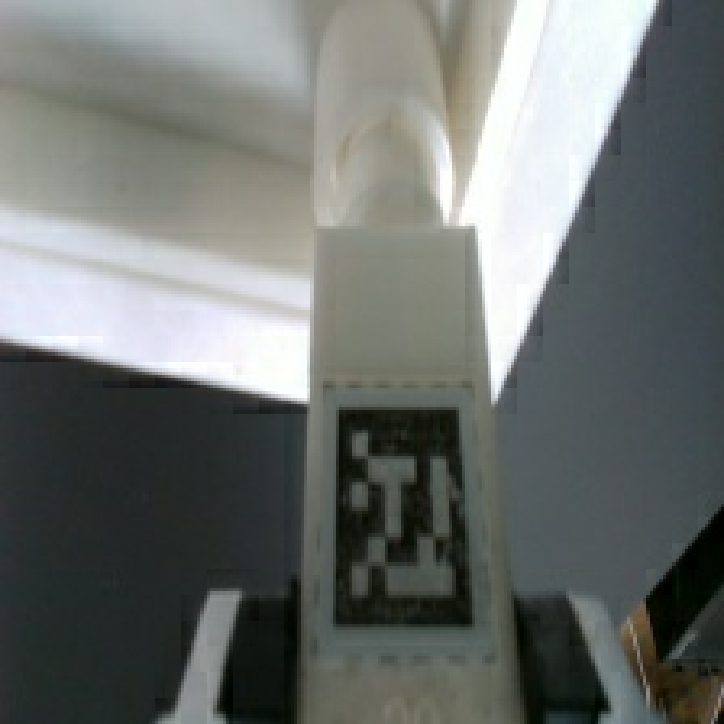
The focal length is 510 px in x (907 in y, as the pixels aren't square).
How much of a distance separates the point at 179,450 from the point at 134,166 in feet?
0.312

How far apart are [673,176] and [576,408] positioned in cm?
6.6

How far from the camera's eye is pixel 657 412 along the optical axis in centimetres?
20.7

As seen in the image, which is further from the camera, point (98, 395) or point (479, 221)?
point (98, 395)

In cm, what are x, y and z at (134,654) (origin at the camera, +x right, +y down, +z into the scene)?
(-13.5, 9.7, 29.8)

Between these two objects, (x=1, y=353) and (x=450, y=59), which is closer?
(x=450, y=59)

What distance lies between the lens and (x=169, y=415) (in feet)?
0.656

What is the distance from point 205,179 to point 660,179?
0.134m

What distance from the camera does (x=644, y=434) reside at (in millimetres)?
214

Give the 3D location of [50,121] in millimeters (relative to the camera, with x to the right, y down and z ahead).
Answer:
(-80, -33, 129)

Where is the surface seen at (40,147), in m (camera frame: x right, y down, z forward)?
(-0.080, -0.029, 0.125)

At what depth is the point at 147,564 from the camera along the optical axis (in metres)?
0.251

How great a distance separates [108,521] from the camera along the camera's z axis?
0.233 metres

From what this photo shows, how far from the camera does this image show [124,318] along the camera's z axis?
13.3cm

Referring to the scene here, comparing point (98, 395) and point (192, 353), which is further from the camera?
point (98, 395)

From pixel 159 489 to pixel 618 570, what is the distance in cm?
22.9

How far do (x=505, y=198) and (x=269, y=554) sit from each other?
0.561 feet

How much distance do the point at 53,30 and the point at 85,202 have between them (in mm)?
26

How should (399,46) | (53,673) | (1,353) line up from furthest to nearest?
(53,673)
(1,353)
(399,46)

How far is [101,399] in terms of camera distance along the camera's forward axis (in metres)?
0.194

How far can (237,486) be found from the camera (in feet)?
0.733

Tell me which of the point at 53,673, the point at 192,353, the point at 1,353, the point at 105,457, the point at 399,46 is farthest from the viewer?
the point at 53,673

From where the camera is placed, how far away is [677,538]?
25.5cm
